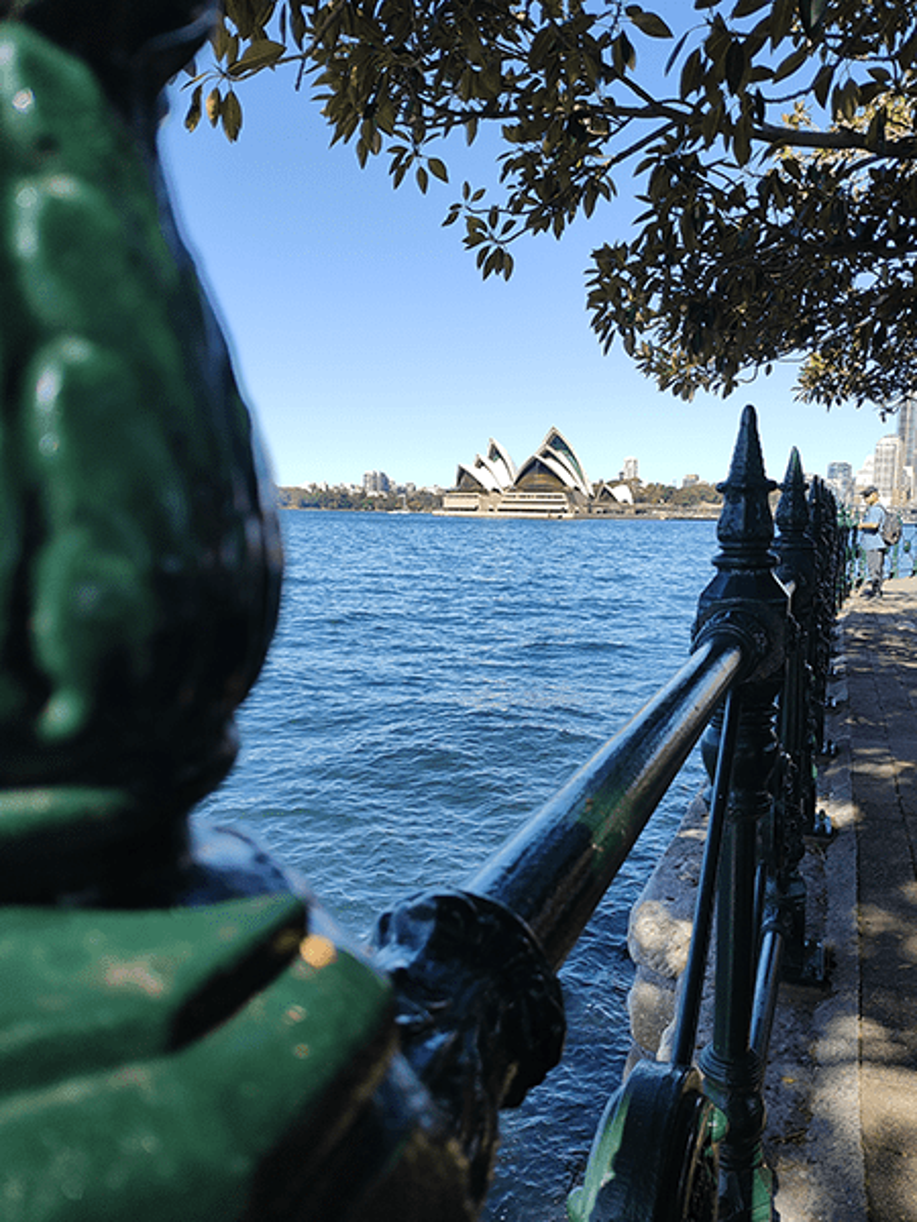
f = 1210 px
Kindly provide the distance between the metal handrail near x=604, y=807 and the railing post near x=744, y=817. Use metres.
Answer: around 0.829 metres
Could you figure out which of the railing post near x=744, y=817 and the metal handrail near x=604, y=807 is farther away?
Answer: the railing post
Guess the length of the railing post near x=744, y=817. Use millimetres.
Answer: around 1301 millimetres
